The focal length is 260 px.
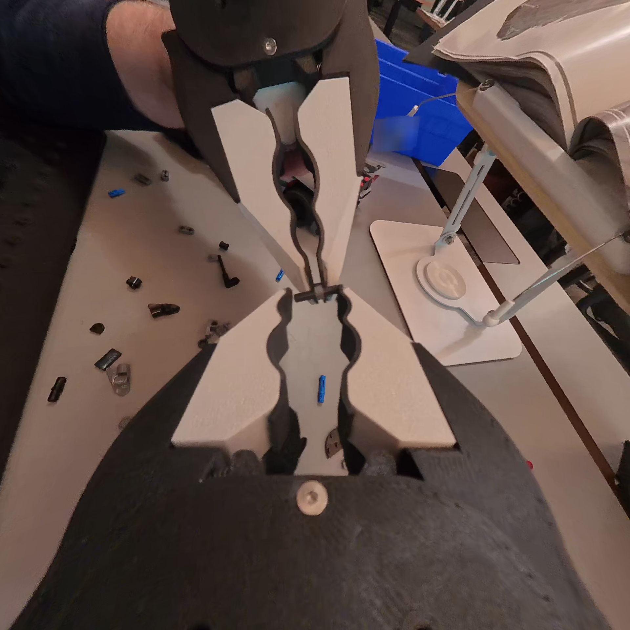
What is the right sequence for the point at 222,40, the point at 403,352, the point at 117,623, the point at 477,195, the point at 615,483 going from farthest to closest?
the point at 477,195
the point at 615,483
the point at 222,40
the point at 403,352
the point at 117,623

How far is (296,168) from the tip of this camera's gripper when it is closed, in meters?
0.088

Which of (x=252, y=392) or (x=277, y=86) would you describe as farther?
(x=277, y=86)

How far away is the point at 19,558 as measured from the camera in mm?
141

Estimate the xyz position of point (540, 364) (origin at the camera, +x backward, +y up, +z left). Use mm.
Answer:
(-342, -64, -292)

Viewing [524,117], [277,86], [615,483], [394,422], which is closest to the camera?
[394,422]

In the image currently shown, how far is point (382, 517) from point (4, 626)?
21.8 centimetres

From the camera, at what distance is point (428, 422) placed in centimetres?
6.7

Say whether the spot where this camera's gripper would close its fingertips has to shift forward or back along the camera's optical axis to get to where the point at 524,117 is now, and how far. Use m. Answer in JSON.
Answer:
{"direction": "forward", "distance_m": 0.062}

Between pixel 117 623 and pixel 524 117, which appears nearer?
pixel 117 623

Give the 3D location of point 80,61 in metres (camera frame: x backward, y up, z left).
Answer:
(-0.202, 0.194, 0.179)

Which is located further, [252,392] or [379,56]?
[379,56]

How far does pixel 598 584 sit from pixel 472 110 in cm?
44.4

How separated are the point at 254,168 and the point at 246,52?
0.141 feet

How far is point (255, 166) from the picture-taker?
0.125m

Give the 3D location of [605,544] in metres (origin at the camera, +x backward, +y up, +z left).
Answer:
(-0.242, -0.211, -0.266)

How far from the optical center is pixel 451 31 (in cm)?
33.8

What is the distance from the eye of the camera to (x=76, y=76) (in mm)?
210

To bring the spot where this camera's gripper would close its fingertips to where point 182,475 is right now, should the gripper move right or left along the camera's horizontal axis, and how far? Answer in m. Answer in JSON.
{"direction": "left", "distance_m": 0.029}

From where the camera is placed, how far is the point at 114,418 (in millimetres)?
184

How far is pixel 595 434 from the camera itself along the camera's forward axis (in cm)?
30.7

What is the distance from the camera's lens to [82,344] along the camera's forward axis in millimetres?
201

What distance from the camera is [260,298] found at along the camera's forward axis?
0.269 meters

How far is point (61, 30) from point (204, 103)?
0.631 feet

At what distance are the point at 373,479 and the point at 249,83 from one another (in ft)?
0.518

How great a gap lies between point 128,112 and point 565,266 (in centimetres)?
39.4

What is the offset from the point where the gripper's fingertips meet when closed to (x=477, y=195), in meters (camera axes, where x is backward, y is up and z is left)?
(-0.394, 0.233, -0.337)
